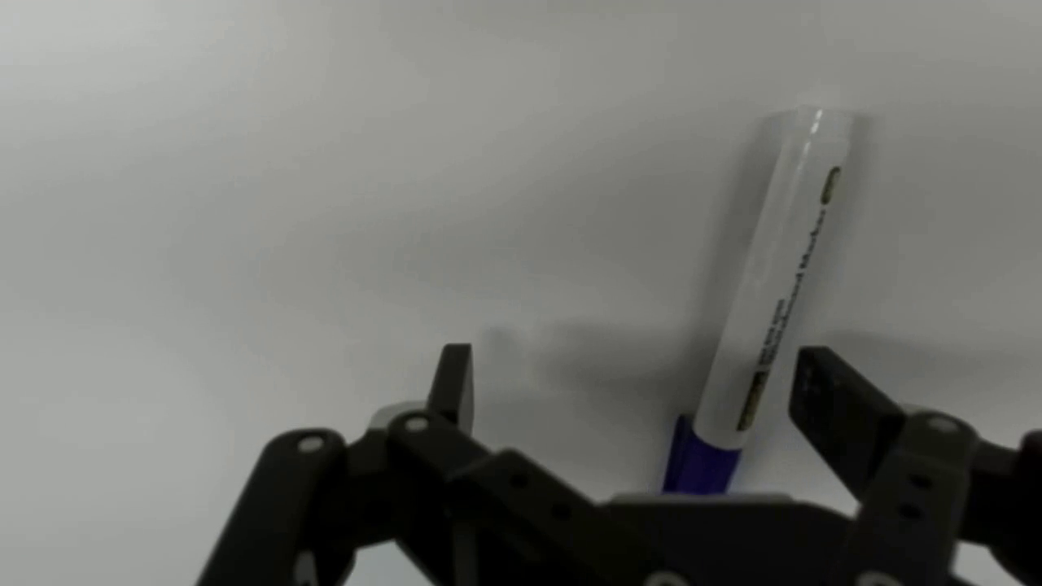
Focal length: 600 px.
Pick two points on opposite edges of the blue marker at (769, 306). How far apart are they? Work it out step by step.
Actual size: about 1.4 cm
Edge pixels: (737, 294), (789, 314)
Size in pixels = sqrt((789 - 737)^2 + (314 - 294)^2) = 56 px
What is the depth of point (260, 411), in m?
0.209
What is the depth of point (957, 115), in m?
0.145
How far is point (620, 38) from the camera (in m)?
0.148
